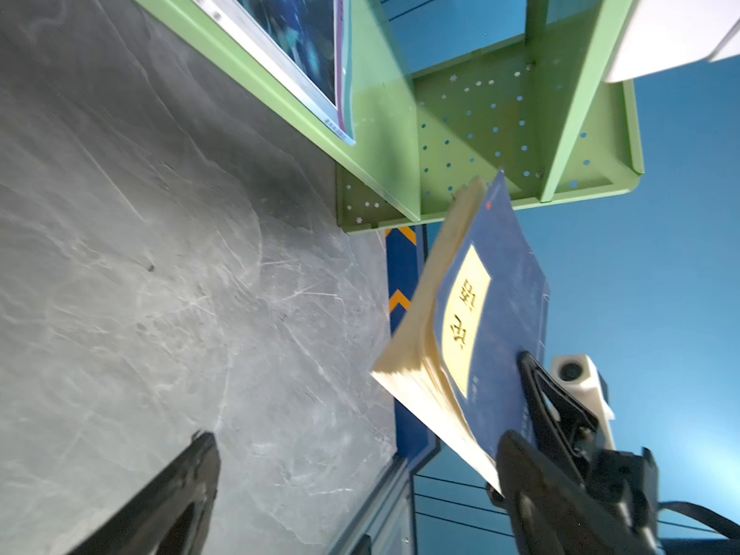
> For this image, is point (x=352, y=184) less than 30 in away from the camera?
Yes.
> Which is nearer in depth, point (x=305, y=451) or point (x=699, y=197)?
Point (x=305, y=451).
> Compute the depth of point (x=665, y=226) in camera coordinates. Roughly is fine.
21 in.
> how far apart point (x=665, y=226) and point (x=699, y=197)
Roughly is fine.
2 in.
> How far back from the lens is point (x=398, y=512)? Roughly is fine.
24 in.
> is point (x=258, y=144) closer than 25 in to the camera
Yes.
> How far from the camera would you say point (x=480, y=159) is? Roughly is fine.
16 in.
